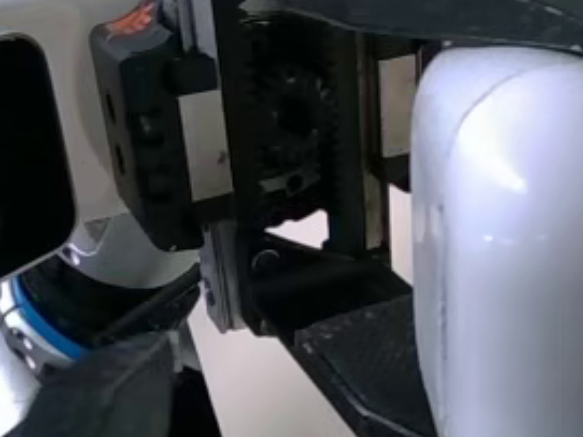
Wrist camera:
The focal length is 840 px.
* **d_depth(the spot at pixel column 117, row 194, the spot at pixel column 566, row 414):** 93 millimetres
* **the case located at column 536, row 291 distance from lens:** 68 millimetres
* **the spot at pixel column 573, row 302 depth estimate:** 68 millimetres
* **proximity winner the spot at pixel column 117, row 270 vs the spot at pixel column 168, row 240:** the spot at pixel column 168, row 240
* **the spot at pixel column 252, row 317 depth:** 153 millimetres
